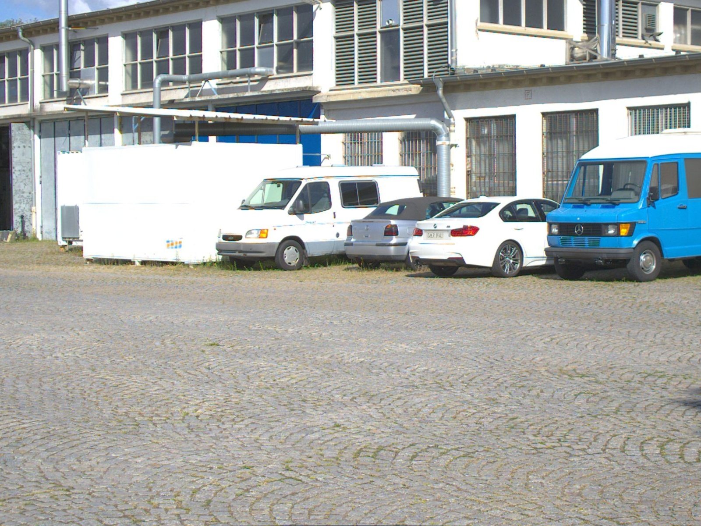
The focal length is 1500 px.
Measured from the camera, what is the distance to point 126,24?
47.6 metres

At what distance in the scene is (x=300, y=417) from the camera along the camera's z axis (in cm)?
1041

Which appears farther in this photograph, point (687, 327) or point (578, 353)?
point (687, 327)

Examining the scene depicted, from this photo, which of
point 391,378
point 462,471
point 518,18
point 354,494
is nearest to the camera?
point 354,494

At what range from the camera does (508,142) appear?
116ft

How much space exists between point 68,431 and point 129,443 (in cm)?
49

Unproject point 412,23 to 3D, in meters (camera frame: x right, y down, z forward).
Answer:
(1.57, -6.01, 37.86)

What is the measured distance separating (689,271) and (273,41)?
18.4 metres

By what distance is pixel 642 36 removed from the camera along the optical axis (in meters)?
40.7

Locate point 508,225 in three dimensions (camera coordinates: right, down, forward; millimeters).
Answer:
(2763, -661, 26301)

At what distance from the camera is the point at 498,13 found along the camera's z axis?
37.2 metres

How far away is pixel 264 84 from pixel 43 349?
2857 cm

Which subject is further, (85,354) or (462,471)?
(85,354)

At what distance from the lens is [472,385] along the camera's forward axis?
1198cm

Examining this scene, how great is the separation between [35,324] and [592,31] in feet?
81.3

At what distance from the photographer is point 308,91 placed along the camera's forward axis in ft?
134

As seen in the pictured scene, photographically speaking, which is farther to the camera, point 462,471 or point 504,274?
point 504,274

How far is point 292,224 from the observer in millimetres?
30465

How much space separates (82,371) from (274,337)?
2997mm

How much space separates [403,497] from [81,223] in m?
34.1

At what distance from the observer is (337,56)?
40.0 m

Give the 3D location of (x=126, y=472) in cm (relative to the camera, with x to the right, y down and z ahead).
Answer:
(-127, 118, 850)

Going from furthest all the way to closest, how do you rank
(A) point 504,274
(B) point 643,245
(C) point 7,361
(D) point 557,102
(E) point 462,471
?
1. (D) point 557,102
2. (A) point 504,274
3. (B) point 643,245
4. (C) point 7,361
5. (E) point 462,471
